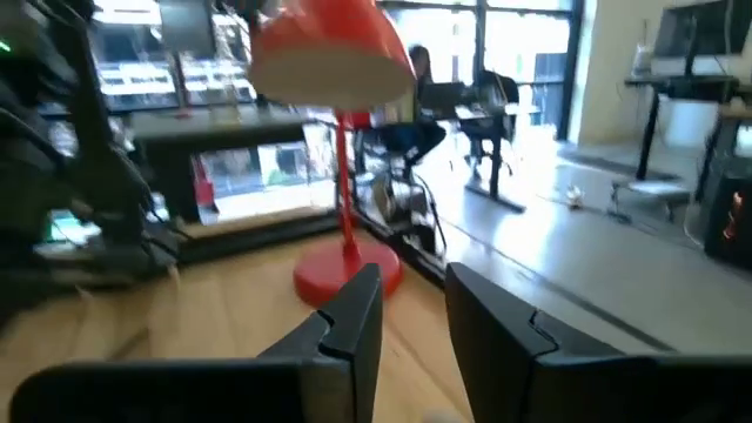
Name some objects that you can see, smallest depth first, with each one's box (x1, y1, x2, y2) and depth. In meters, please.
red desk lamp: [249, 0, 415, 307]; 0.250 m
black computer monitor: [159, 0, 216, 59]; 0.934 m
standing desk: [624, 75, 739, 181]; 2.617 m
laptop: [419, 82, 466, 119]; 2.809 m
black computer monitor: [654, 0, 752, 74]; 2.836 m
black office chair: [461, 70, 519, 174]; 3.285 m
standing desk: [457, 103, 538, 213]; 3.382 m

